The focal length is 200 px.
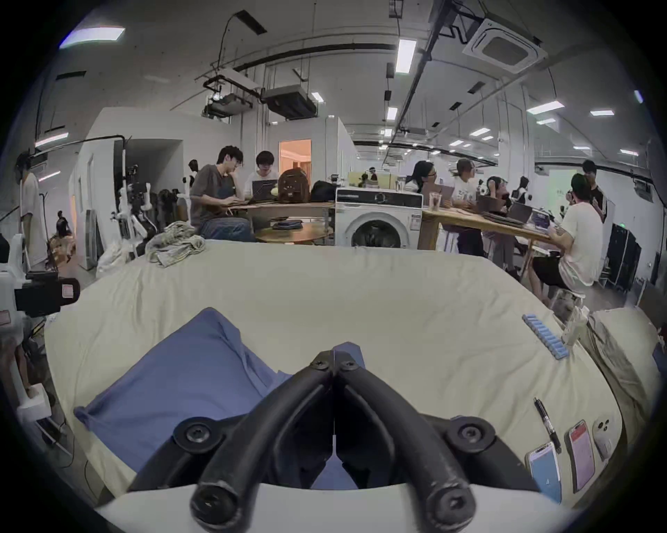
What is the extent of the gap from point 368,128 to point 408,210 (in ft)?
23.682

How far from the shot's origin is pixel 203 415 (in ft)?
0.649

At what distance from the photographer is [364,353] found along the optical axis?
1.160 feet

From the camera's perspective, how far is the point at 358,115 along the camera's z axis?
6.023 metres

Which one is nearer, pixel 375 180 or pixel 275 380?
pixel 275 380

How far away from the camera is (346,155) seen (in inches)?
249.05

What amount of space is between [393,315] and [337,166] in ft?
20.153

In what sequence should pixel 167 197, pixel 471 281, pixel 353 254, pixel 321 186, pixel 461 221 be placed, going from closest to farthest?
pixel 471 281 → pixel 353 254 → pixel 461 221 → pixel 321 186 → pixel 167 197

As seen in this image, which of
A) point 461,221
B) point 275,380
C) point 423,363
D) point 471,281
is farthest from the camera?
point 461,221

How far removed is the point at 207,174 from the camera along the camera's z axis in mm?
1374

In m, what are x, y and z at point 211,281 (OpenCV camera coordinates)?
(-0.421, 0.050, 0.600)

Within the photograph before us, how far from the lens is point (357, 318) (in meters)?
0.457

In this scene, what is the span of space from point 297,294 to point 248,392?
0.323 m

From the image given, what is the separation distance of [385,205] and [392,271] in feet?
2.189

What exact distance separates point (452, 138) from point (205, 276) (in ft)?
29.173

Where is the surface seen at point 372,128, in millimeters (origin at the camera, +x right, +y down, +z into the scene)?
(1525, -5334, 6319)

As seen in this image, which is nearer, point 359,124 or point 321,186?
point 321,186

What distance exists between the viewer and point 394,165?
6.834 meters

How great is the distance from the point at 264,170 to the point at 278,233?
83.4 cm

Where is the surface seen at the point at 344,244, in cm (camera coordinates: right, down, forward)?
(8.1, -16.0, 138.6)

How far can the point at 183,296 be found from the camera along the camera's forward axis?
0.497 m

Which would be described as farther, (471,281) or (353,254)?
(353,254)

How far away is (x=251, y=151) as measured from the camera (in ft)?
16.683
